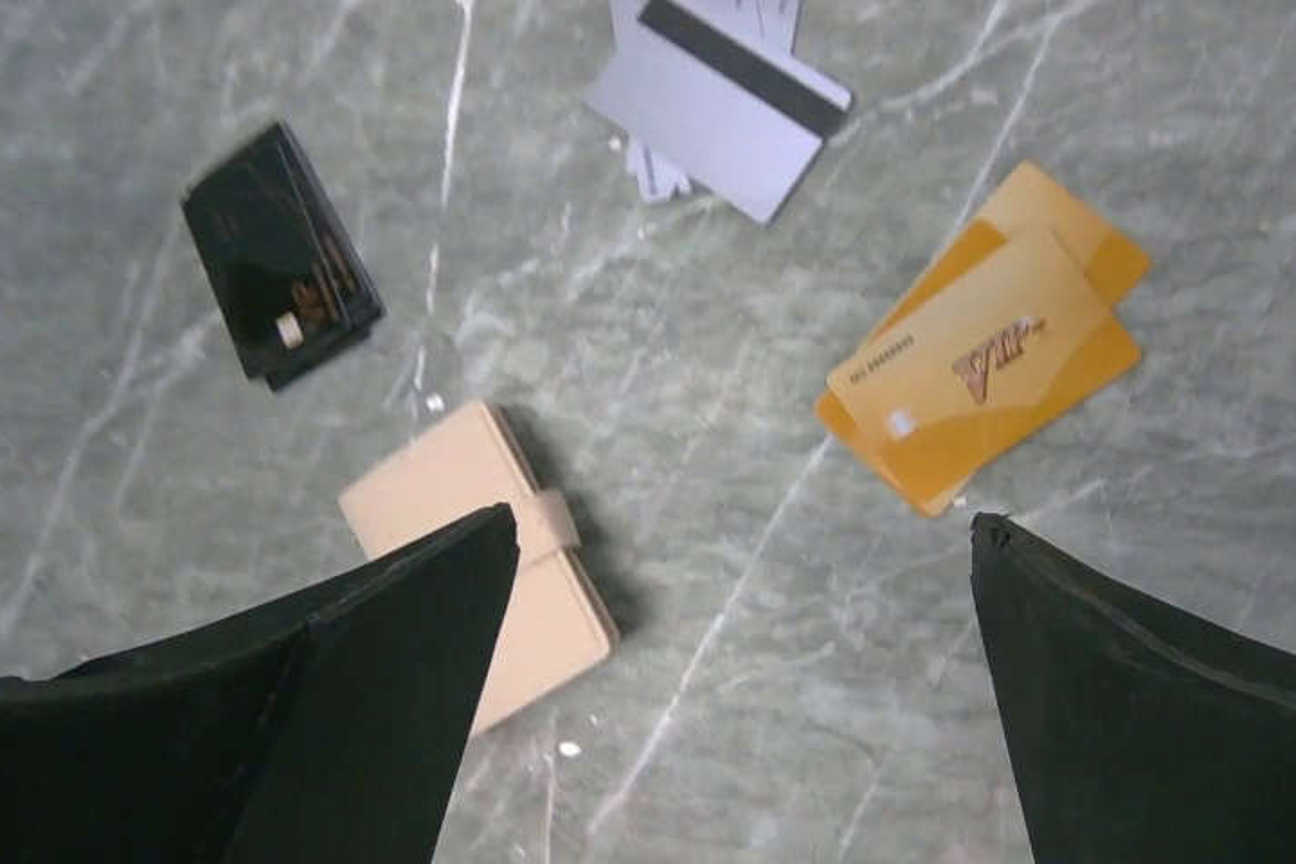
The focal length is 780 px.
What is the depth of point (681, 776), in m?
0.285
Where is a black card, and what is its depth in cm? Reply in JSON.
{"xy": [299, 301], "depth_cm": 31.5}
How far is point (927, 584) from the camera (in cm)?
26.7
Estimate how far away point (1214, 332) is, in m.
0.248
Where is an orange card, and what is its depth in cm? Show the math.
Location: (1014, 342)
Opposite edges: (869, 451), (1091, 287)
Size in pixels = √((1091 - 869)² + (451 - 287)²) = 276 px
True size ≈ 9.0 cm
Distance = focal length · true size / size in pixels = 780 · 9.0 / 276 = 25.4 cm
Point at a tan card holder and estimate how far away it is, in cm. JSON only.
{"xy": [458, 472], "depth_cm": 28.3}
